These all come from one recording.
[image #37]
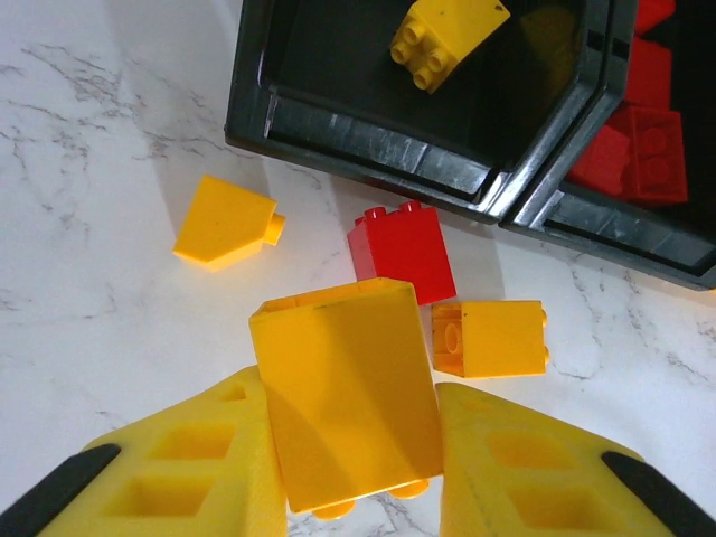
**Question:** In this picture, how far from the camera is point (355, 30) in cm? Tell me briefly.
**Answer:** Close to 21.4 centimetres.

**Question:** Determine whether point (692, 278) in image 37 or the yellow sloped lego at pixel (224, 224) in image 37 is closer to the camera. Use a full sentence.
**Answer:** The yellow sloped lego at pixel (224, 224) in image 37 sits closer.

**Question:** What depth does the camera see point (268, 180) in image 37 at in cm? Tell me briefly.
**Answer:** Approximately 19.8 centimetres.

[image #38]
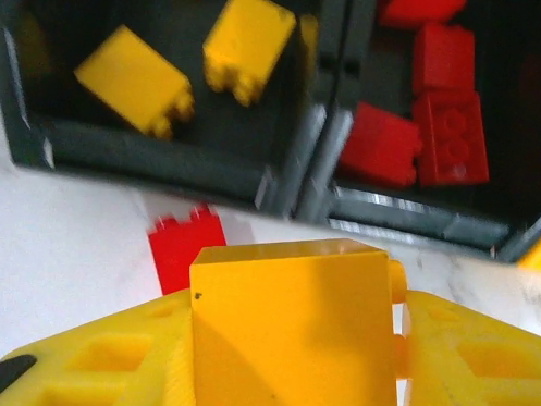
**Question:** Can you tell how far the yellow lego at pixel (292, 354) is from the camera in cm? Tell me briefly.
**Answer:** 8.4 centimetres or so.

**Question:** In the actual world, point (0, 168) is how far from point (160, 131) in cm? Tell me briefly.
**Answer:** Looks like 8.4 centimetres.

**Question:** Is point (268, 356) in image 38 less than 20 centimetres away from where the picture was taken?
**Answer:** yes

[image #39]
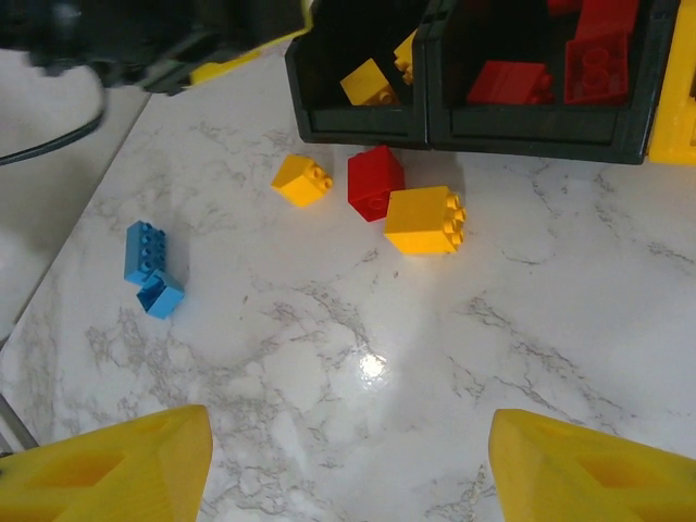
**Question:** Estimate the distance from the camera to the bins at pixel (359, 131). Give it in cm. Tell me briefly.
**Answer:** Depth: 31.8 centimetres.

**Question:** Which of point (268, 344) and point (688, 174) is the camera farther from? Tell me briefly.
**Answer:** Point (268, 344) lies farther out.

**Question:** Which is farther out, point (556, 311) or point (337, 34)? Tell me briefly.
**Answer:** Point (337, 34) is farther.

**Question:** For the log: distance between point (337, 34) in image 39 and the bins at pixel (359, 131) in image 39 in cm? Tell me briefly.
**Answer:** Somewhere around 9.5 centimetres.

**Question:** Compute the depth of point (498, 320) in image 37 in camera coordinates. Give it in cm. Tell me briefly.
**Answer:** Roughly 18.3 centimetres from the viewpoint.

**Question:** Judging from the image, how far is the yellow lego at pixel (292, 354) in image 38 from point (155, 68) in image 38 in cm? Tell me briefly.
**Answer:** Straight line: 15.4 centimetres.

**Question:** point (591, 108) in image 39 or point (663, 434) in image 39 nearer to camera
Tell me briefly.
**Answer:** Point (663, 434) in image 39, I think.

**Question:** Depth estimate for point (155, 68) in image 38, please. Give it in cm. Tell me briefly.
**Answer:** Point (155, 68) in image 38 sits about 19.4 centimetres away.

